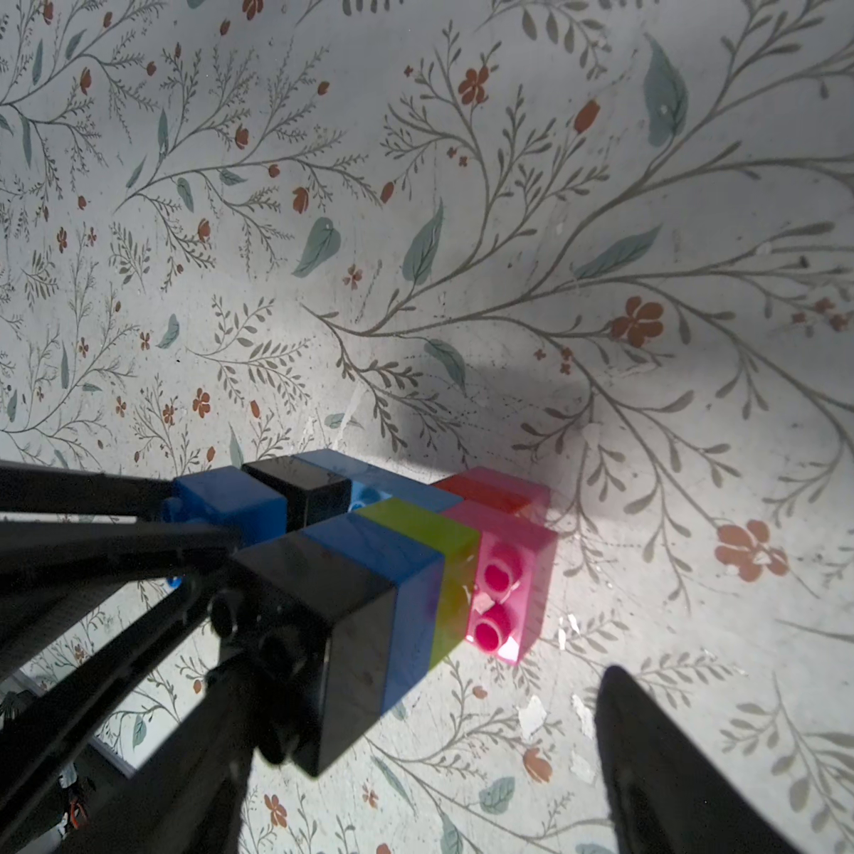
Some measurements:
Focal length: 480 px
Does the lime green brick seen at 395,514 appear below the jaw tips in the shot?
no
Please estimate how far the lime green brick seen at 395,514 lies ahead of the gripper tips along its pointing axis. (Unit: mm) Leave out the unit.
41
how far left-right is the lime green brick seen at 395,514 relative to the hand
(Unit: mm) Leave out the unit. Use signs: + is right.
-12
